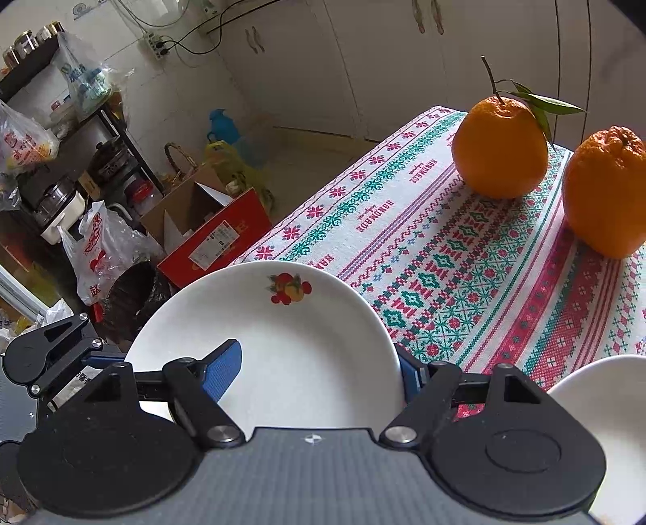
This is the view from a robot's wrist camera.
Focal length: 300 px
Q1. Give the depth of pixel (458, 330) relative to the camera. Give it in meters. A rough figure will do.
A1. Approximately 0.16 meters.

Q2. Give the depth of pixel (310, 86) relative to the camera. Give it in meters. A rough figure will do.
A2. Approximately 1.11 meters.

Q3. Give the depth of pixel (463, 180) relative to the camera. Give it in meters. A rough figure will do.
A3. Approximately 0.21 meters.

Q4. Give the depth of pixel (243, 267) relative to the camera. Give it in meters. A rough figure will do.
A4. Approximately 0.17 meters.

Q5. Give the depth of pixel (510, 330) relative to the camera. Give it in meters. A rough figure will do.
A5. Approximately 0.15 meters.

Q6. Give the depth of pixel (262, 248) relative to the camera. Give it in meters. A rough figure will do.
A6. Approximately 0.24 meters.

